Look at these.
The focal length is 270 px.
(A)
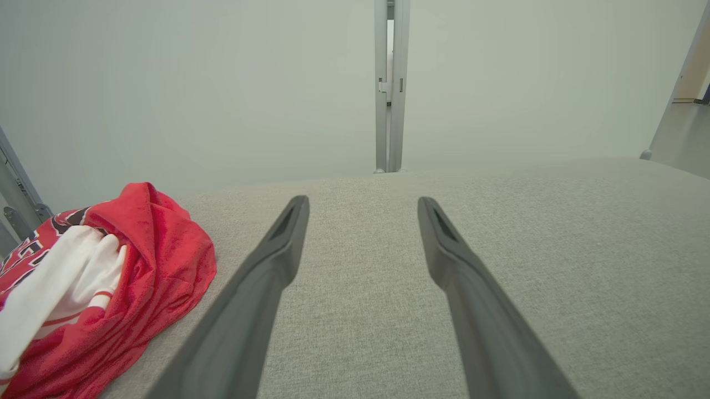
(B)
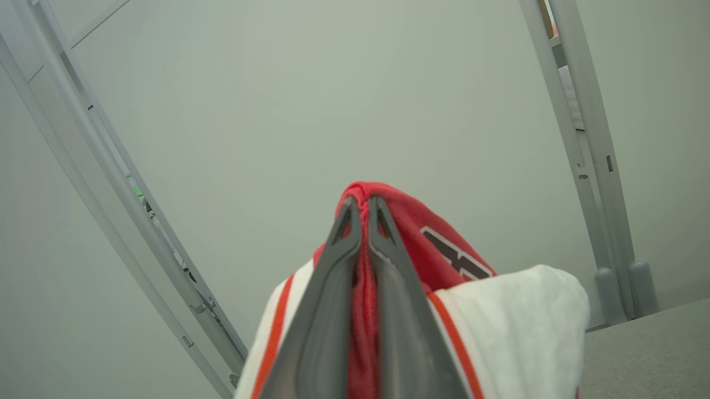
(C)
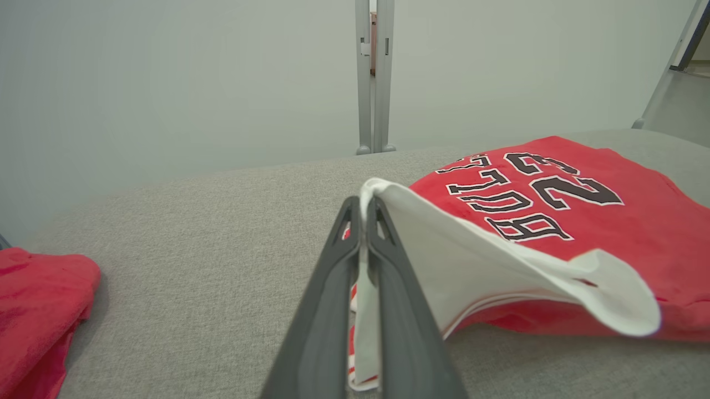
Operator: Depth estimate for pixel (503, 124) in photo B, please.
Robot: That's 55.1cm.
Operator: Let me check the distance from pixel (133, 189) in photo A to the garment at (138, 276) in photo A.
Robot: They're about 9.4cm apart.
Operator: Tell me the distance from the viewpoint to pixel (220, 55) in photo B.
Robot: Its depth is about 61.9cm.
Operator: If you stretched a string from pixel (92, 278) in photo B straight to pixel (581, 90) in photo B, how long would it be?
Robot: I'd say 110.6cm.
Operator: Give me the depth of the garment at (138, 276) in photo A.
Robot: That's 21.7cm.
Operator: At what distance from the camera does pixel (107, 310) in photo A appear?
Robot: 18.5cm.
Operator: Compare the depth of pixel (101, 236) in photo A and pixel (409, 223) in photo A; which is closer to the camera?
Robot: Pixel (101, 236) in photo A is nearer.
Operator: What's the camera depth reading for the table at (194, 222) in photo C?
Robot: Depth: 28.7cm.
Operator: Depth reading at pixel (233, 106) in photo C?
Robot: It's roughly 63.1cm from the lens.
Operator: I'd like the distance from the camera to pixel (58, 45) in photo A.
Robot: Depth: 59.6cm.
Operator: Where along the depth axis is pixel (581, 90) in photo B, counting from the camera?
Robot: Around 50.8cm.
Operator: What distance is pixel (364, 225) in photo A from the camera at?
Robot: 34.5cm or so.
